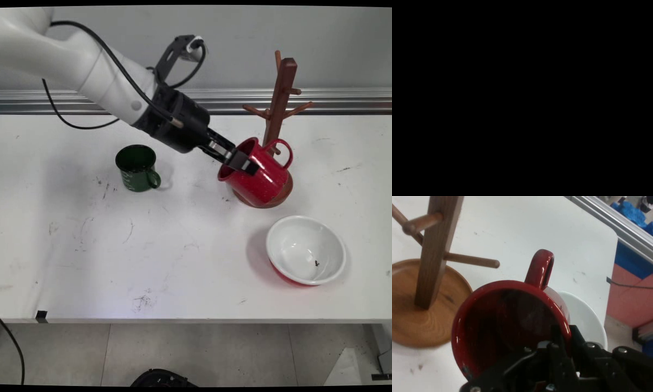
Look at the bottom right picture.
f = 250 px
How much distance lies between the red mug at (510, 323) and the mug tree at (434, 245), point to point? About 11.5 cm apart.
Say the depth of the red mug at (510, 323). Roughly 22.4 cm from the viewpoint.
Estimate how far from the lens the mug tree at (434, 245) is. That's 25.6 cm.
Does the camera see the point at (562, 261) from a shorter distance than the point at (633, 366)? No
From the point at (633, 366), how far is the point at (500, 247)? Somewhere around 43.2 cm.
